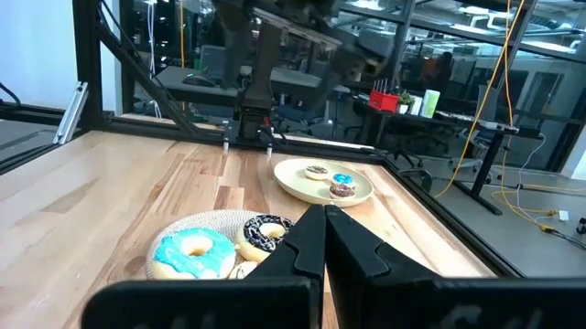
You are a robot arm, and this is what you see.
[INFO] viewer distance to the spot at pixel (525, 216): 2.90 meters
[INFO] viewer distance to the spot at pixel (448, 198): 3.02 meters
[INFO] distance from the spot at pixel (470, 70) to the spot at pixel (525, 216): 1.86 meters
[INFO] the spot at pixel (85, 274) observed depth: 0.30 meters
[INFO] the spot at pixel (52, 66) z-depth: 2.48 meters
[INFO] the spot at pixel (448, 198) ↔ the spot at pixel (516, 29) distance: 2.33 meters
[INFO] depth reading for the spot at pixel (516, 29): 3.55 meters
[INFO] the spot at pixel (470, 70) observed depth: 3.68 meters
